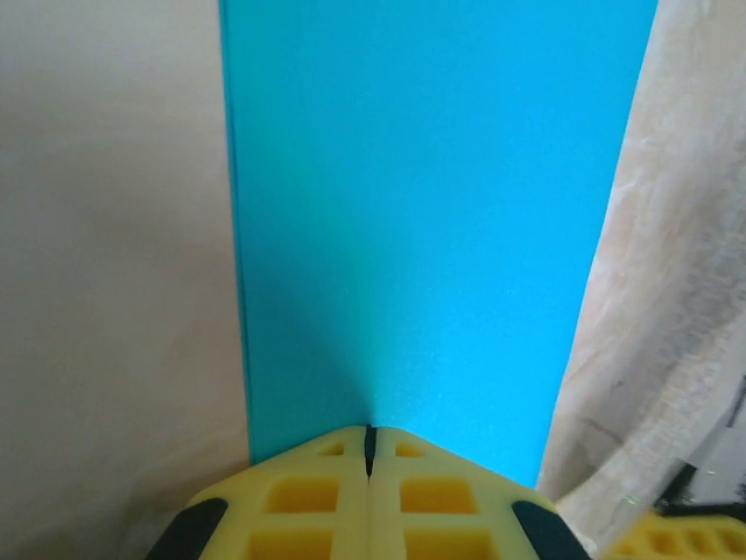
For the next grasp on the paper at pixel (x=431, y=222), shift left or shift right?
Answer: Right
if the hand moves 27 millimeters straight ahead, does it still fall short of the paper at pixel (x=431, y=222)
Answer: No
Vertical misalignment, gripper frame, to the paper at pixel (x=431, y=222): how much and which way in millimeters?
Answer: Up 45 millimeters
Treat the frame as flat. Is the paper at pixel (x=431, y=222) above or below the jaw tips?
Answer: Above
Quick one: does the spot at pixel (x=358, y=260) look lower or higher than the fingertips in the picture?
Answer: Higher
